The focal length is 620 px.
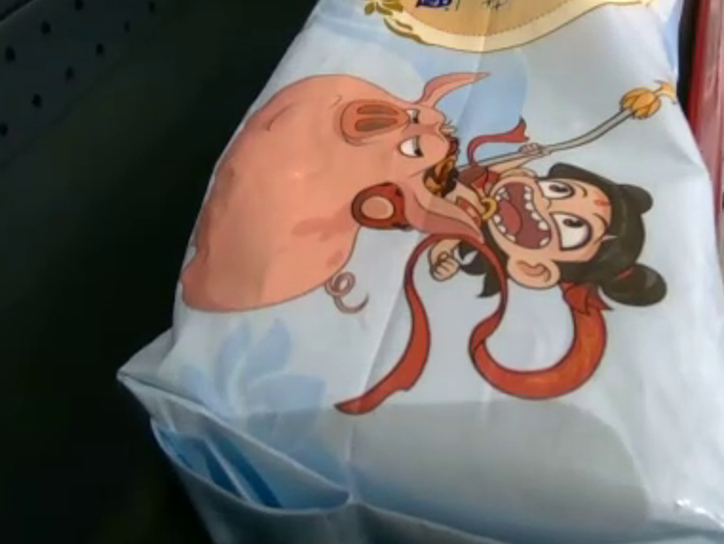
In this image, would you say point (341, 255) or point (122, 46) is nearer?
point (341, 255)

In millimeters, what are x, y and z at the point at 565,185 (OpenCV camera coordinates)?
(24, -10, 73)

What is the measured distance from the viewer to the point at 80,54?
32.7 centimetres

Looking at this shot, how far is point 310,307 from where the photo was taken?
0.07 meters

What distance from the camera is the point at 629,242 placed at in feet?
0.22

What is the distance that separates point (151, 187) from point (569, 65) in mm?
237

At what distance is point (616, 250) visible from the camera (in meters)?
0.07

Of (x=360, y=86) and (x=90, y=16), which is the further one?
(x=90, y=16)

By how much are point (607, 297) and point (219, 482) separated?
1.73 inches

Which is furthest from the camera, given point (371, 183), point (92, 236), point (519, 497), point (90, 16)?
point (90, 16)

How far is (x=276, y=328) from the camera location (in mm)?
67

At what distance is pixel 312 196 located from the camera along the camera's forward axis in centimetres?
7.8

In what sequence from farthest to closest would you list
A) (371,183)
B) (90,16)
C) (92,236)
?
(90,16)
(92,236)
(371,183)

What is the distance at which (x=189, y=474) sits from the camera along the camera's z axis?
6.4 centimetres

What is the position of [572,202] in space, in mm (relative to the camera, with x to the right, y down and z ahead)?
(25, -8, 71)

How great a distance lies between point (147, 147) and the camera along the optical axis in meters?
0.30

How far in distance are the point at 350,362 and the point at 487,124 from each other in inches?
1.56

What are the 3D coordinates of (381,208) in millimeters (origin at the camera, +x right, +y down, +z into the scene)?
(2, -8, 76)

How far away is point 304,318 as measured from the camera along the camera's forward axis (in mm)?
67

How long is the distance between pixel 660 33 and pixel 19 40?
0.30m

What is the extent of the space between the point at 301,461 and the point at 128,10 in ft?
1.16
